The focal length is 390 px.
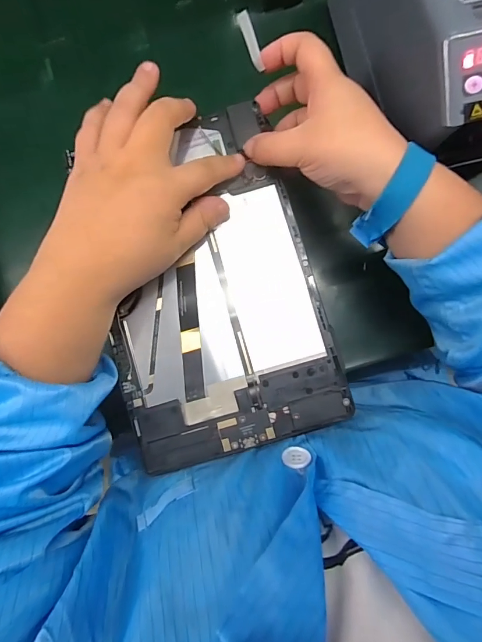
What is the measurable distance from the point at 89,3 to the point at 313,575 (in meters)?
0.518

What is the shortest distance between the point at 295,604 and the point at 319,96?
27.9 centimetres

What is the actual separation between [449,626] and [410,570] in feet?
0.075

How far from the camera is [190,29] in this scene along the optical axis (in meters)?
0.378

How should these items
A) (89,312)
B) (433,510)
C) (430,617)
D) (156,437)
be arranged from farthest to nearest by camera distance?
(156,437), (89,312), (433,510), (430,617)

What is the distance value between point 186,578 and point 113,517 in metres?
0.083

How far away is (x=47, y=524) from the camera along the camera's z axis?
23.5 cm

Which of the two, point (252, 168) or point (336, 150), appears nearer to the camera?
point (336, 150)

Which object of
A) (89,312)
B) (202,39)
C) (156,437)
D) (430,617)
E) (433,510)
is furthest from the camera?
(202,39)

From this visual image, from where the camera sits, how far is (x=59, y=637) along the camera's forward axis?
0.169m

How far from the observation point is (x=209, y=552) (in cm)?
20.0

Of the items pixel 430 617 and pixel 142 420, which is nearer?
pixel 430 617

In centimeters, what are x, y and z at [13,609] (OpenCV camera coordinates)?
(-11.1, 14.1, 18.8)

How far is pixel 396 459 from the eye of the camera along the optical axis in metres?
0.231

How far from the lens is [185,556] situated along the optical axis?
19.6 centimetres

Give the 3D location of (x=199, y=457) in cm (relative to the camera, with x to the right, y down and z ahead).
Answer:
(-2.8, 9.3, 26.3)

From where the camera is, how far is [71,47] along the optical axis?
387mm

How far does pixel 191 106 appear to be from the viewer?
26.7cm

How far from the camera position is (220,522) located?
214 mm

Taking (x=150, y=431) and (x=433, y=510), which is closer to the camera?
(x=433, y=510)

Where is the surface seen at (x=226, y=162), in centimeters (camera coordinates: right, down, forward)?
(-1.0, -10.9, 26.5)

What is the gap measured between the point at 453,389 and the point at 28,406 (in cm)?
28.5
